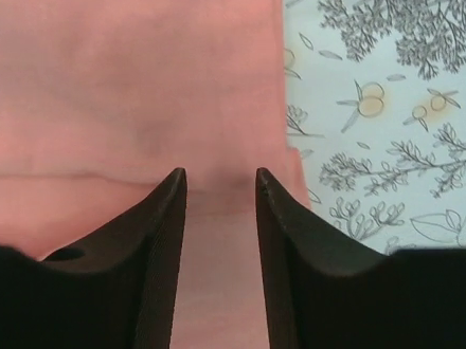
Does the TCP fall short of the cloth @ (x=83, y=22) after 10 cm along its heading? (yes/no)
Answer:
No
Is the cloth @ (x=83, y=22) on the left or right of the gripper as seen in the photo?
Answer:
Left
